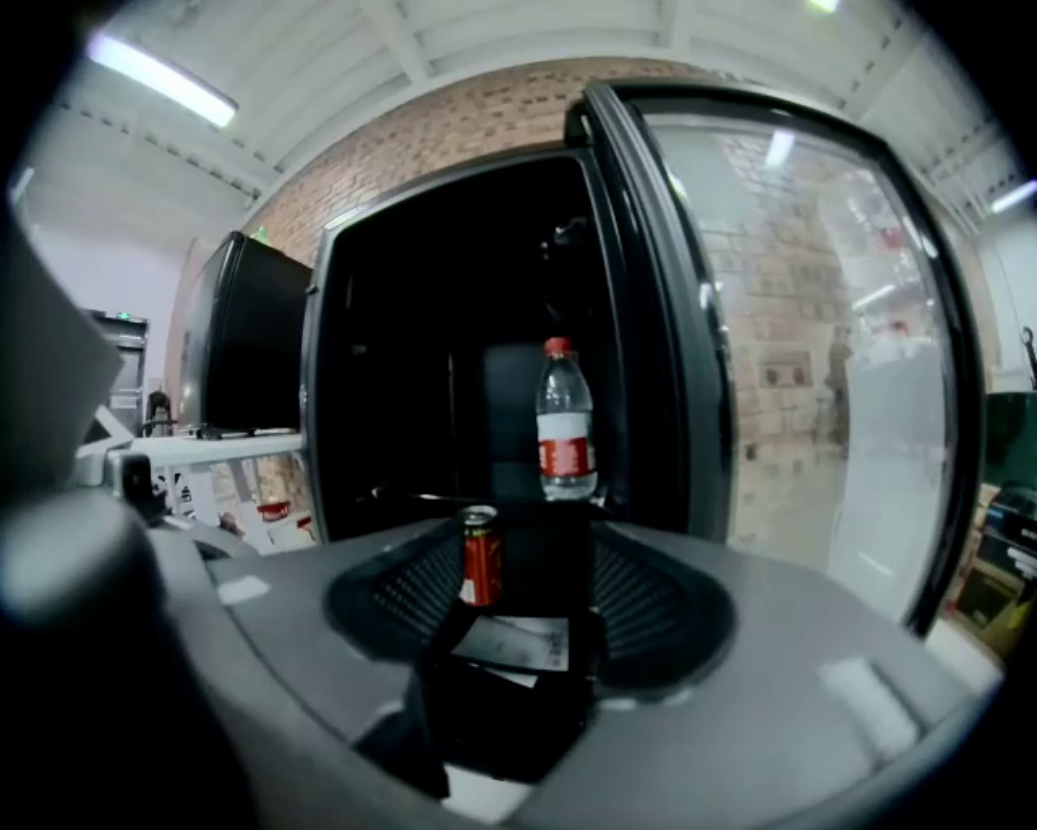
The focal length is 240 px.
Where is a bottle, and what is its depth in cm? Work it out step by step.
Location: (567, 467)
Edges: (560, 337), (570, 497)
Span in pixels = sqrt((570 - 560)^2 + (497 - 337)^2) = 160 px
Physical span ≈ 17.6 cm
Distance = focal length * physical span / span in pixels = 240 * 17.6 / 160 = 26.4 cm
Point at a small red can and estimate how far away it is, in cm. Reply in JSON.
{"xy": [483, 543], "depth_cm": 25.4}
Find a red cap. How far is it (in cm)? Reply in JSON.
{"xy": [559, 344], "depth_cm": 26.8}
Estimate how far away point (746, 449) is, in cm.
47.1
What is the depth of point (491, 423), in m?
0.517
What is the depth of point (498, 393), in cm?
51.6
